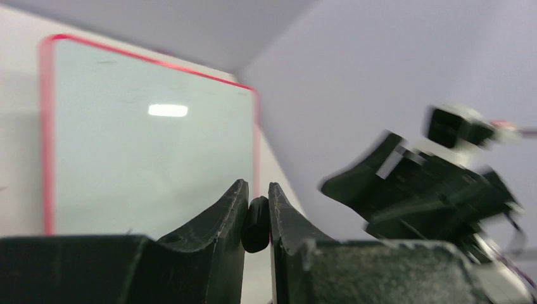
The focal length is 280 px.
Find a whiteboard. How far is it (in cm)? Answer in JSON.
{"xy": [150, 135], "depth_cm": 41.4}
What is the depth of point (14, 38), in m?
0.438
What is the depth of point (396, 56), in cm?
79.5
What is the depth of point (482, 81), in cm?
68.7
